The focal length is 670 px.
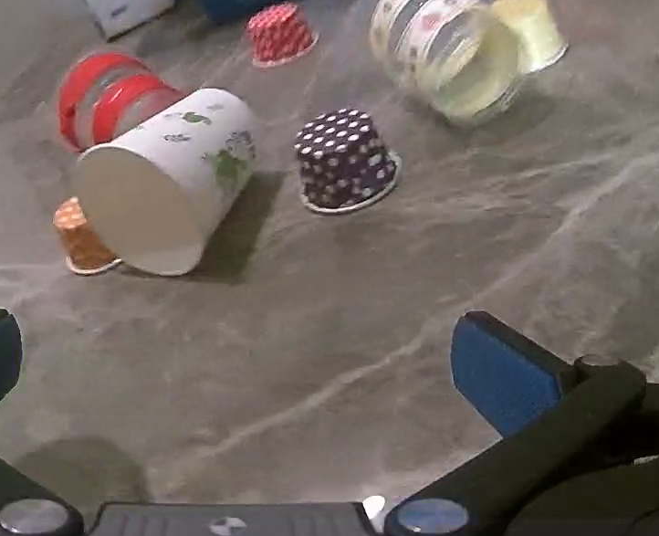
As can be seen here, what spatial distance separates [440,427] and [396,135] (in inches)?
6.98

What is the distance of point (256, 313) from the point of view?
0.911ft

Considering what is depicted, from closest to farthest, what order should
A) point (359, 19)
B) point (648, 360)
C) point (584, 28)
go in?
point (648, 360) → point (584, 28) → point (359, 19)

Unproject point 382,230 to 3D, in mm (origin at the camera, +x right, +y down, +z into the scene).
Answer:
(23, -16, 291)

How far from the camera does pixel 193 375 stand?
0.26 meters

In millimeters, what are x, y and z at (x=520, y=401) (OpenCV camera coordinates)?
(32, 23, 109)

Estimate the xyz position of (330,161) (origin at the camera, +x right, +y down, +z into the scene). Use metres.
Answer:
(0.001, -0.046, 0.296)

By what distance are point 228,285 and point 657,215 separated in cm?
18.0

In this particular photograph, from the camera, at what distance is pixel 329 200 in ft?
1.01

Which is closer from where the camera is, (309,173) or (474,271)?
(474,271)

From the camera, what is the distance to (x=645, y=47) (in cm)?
32.2

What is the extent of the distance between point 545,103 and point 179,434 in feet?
0.74

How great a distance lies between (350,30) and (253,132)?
0.573 ft

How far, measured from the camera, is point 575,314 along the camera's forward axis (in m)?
0.22

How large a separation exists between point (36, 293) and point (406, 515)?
0.32 m

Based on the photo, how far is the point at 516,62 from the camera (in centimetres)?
31.0

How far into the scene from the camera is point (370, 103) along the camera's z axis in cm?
37.6

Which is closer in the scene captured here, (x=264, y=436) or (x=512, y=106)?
(x=264, y=436)

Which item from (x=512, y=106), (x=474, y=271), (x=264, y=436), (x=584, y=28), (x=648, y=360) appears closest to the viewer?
(x=648, y=360)

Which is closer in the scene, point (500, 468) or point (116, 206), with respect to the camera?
point (500, 468)

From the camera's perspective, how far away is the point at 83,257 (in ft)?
1.09

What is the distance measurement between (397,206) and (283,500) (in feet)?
0.47

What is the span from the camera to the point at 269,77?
1.469ft
